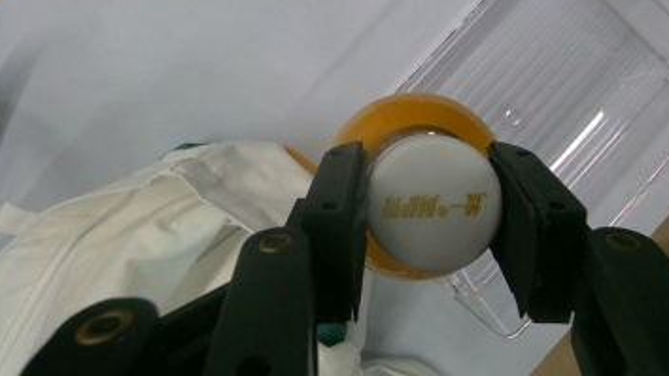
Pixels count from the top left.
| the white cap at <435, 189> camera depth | 91 millimeters |
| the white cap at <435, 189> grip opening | 29 millimeters |
